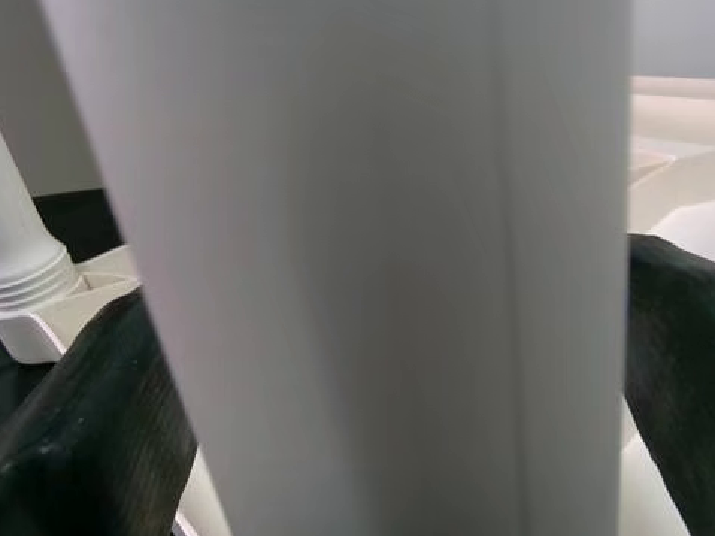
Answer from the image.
**Give me the depth of the surface at (667, 459). [cm] No need to be exact.**
~7 cm.

**Give me the depth of the surface at (708, 442). [cm] No need to be exact.**
~7 cm.

**Give me the depth of the surface at (127, 314). [cm] No need to be exact.**
~7 cm.

